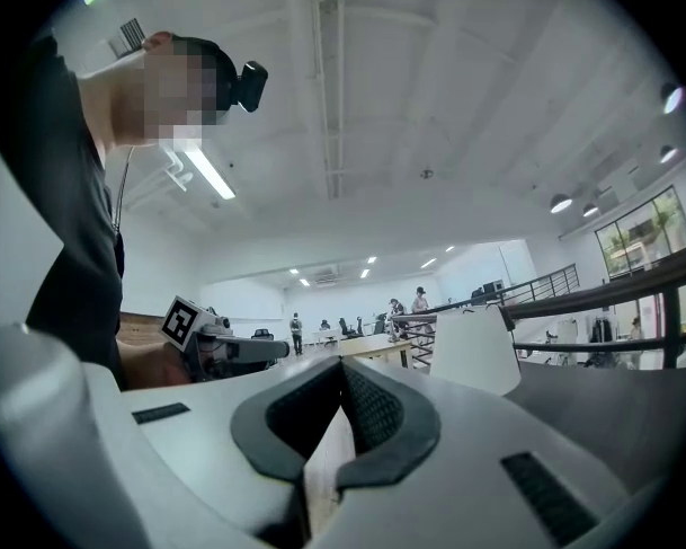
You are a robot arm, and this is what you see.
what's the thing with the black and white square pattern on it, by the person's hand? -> a handheld gripper with a marker tag
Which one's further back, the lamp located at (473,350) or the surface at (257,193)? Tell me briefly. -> the surface at (257,193)
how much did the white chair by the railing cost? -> can't tell from a photo
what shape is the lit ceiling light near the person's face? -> a long, thin bar
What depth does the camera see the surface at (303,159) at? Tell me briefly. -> About 2.3 m.
